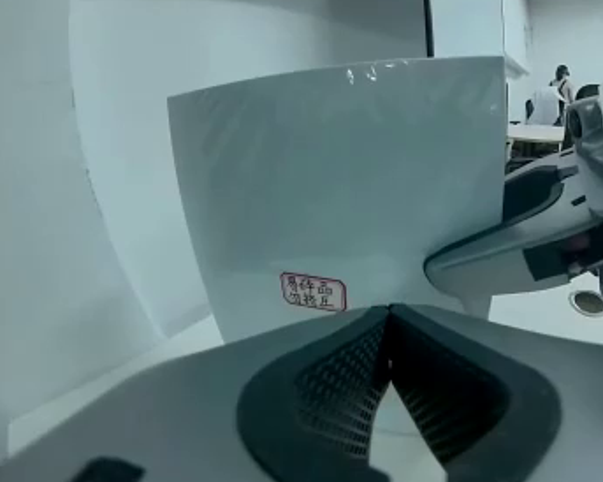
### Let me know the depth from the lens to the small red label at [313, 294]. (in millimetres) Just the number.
186

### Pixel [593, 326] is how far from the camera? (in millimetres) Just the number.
230

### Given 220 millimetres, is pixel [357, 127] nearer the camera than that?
Yes.

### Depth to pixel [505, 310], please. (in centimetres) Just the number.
32.1

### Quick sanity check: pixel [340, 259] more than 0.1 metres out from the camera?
Yes.

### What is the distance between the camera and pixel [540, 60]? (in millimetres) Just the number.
2376

